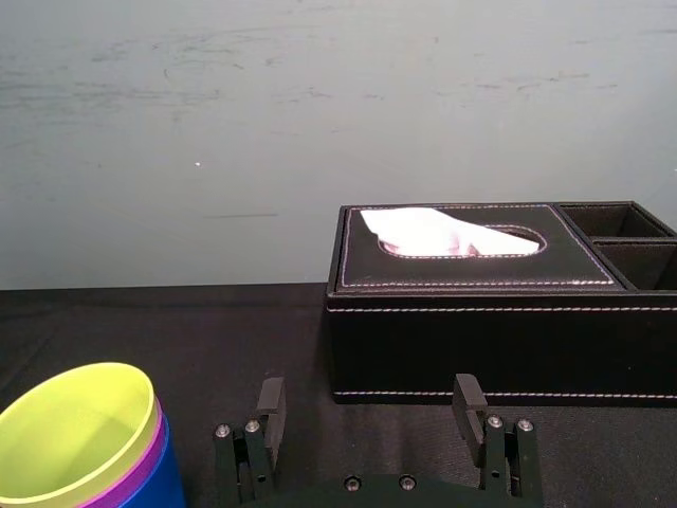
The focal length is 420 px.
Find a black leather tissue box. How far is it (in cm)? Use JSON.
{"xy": [567, 323], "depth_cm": 24.3}
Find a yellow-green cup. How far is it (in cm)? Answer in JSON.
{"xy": [76, 433], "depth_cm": 19.7}
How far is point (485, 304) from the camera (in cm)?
23.9
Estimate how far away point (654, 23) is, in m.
0.50
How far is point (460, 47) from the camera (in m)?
0.52
